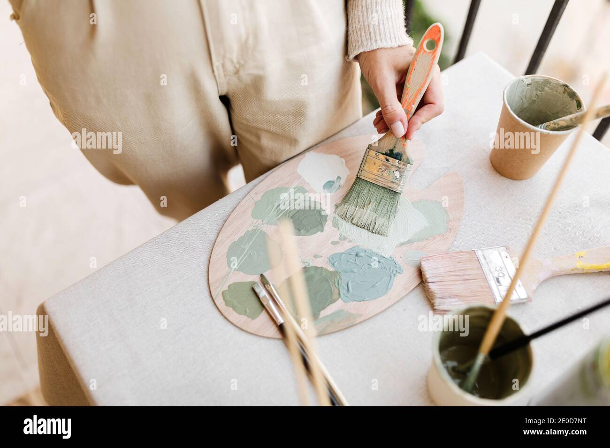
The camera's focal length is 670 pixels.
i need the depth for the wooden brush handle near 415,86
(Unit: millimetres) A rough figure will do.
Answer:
628 mm
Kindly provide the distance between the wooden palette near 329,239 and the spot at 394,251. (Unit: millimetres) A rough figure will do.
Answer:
61 mm
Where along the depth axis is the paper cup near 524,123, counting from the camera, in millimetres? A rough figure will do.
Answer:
609 mm
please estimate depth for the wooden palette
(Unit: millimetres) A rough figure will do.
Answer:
619 mm
